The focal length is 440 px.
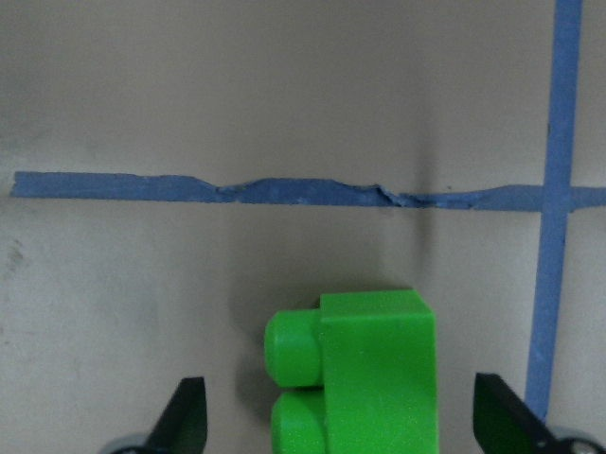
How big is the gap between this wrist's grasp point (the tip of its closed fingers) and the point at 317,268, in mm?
44

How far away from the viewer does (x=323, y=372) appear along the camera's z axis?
14.9 cm

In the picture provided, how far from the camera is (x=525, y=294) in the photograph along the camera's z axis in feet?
0.568

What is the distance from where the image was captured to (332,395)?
145 millimetres

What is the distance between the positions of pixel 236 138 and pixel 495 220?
4.13 inches

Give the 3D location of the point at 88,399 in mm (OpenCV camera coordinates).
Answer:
(-91, 72, 184)

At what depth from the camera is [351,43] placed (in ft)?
0.537

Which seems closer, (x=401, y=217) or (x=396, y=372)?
(x=396, y=372)

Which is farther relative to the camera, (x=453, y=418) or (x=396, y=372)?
(x=453, y=418)

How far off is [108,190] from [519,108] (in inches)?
6.32

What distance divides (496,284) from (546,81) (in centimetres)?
7.9

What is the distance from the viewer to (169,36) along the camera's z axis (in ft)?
0.542

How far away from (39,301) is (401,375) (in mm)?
146

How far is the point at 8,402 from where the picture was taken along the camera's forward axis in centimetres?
18.5

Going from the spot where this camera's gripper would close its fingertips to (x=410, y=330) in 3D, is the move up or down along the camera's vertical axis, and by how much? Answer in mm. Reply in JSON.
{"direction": "up", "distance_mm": 24}

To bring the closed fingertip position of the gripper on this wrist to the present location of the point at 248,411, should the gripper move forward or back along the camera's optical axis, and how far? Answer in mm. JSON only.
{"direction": "forward", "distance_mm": 23}

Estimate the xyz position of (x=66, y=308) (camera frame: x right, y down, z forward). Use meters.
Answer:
(-0.097, 0.033, 0.180)

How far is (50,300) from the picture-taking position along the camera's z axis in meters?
0.179

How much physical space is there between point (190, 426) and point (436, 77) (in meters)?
0.145

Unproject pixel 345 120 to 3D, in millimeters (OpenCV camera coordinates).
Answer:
(15, -40, 167)

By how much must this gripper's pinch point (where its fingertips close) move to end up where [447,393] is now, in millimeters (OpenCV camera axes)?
(46, 10, 19)

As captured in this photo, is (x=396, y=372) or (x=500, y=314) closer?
(x=396, y=372)

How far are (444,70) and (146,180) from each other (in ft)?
0.397

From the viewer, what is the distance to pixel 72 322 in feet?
0.591

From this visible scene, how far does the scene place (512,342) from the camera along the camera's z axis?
176 millimetres
